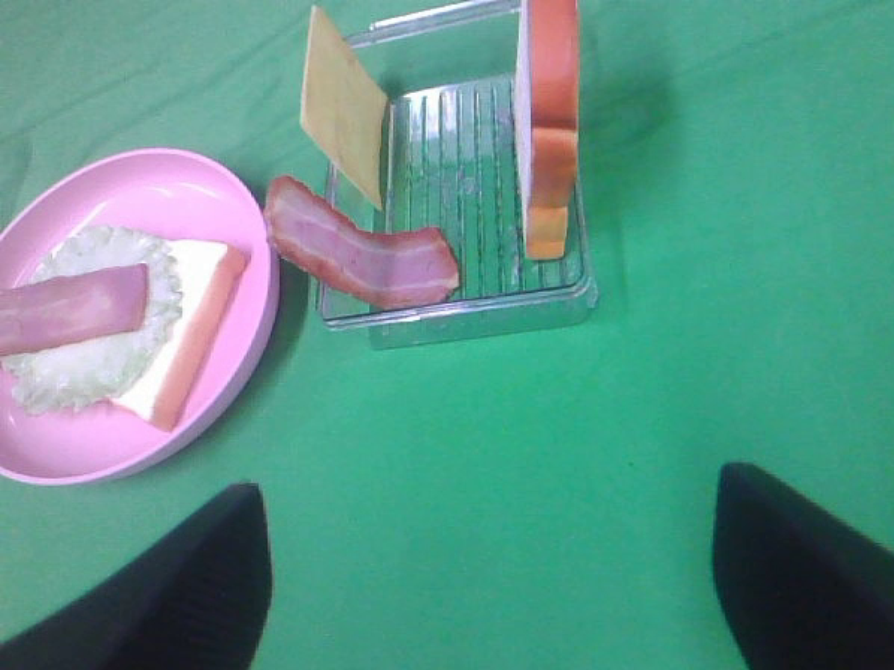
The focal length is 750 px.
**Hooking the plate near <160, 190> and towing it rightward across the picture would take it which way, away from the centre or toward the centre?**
Toward the centre

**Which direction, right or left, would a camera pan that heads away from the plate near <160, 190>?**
Right

